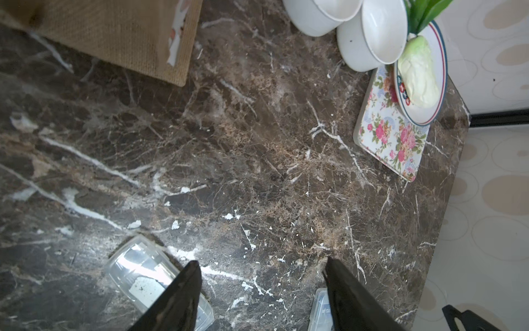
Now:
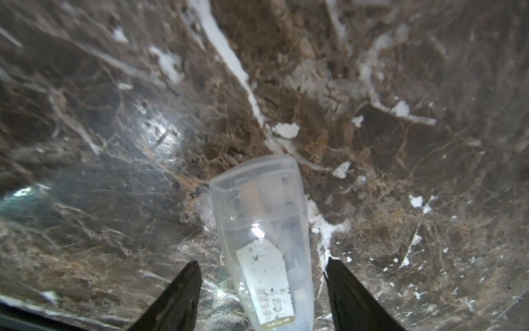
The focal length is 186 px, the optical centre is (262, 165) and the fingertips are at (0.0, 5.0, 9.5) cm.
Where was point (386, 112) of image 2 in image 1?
[178, 194]
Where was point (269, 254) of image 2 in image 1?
[147, 283]
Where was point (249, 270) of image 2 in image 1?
[141, 297]
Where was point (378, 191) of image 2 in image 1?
[202, 223]
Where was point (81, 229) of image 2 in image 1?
out of view
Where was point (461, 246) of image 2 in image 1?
[277, 221]
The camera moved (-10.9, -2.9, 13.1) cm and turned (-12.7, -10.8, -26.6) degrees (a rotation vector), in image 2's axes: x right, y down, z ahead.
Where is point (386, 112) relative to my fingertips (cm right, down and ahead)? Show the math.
Match in image 1: (178, 194)
Lens distortion: small
Without the rotation = (178, 194) rotated by (12.7, 10.8, 26.6) degrees = (221, 123)
Disparity in x = 221 - 386 = -165 px
Pixels from centre = 221 - 262 = -41 px
Depth = (focal length × move right - pixels from centre × move ahead) / disparity = (186 × (-10.9) - (-41) × 13.1) / (-165) = (-2027.4 - (-537.1)) / (-165) = -1490.3 / (-165) = 9.0 cm
Right of the camera ≈ 6.0 cm
Down from the camera ≈ -2.4 cm
Offset = (right, down, depth) - fingertips = (6.0, -2.4, 9.0) - (0.0, 5.0, 9.5) = (6.0, -7.4, -0.5) cm
Between the fingers? no
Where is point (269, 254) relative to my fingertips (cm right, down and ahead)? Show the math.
Match in image 1: (147, 283)
Lens distortion: small
Without the rotation = (147, 283) rotated by (12.7, 10.8, 26.6) degrees = (172, 180)
Disparity in x = 172 - 269 = -97 px
Pixels from centre = 172 - 262 = -90 px
Depth = (focal length × move right - pixels from centre × move ahead) / disparity = (186 × (-10.9) - (-90) × 13.1) / (-97) = (-2027.4 - (-1179)) / (-97) = -848.4 / (-97) = 8.7 cm
Right of the camera ≈ 0.3 cm
Down from the camera ≈ 3.9 cm
Offset = (right, down, depth) - fingertips = (0.3, 3.9, 8.7) - (0.0, 5.0, 9.5) = (0.3, -1.1, -0.8) cm
Between the fingers? maybe
